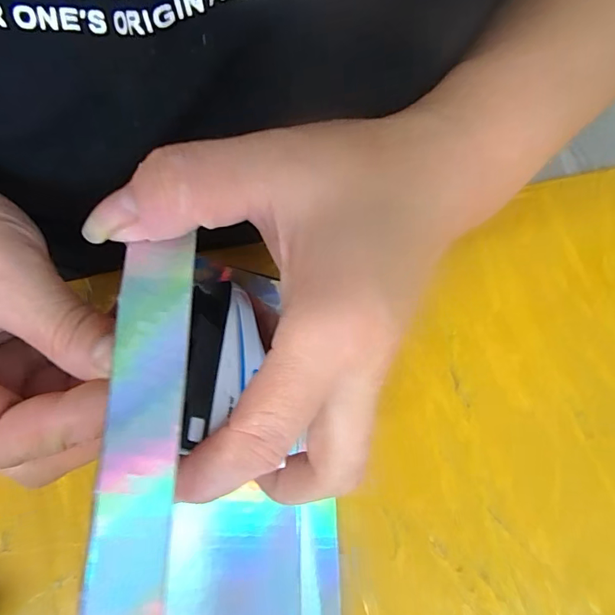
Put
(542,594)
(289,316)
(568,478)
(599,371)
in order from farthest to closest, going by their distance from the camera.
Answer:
(599,371) > (568,478) > (542,594) > (289,316)

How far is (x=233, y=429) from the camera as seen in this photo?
0.119 metres

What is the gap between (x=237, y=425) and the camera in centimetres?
11.9

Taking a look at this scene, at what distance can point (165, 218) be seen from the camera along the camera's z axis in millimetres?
115

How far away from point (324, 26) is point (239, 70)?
0.033m

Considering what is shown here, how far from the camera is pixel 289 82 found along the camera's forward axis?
173mm

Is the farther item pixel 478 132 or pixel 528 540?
pixel 528 540

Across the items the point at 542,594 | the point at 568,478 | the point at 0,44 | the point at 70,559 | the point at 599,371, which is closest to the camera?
the point at 0,44

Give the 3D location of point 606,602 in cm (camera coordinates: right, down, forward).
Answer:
(13.4, 13.5, 20.5)

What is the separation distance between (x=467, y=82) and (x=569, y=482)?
187 millimetres

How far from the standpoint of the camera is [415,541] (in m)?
0.202

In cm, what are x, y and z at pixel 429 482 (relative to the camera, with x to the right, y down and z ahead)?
(5.7, 8.5, 21.2)

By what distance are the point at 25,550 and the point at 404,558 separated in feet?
0.566

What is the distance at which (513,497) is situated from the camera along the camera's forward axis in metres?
0.215

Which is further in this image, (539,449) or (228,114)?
(539,449)

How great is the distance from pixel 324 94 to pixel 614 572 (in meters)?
0.247

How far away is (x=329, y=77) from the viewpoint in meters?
0.172

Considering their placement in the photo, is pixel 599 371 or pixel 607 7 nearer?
pixel 607 7

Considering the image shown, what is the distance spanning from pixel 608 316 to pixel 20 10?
0.998 ft

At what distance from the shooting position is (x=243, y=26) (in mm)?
161

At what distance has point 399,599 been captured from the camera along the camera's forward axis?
0.628 feet

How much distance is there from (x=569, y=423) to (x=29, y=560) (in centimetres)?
26.7

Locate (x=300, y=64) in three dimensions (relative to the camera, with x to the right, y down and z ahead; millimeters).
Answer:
(-4, -88, 170)
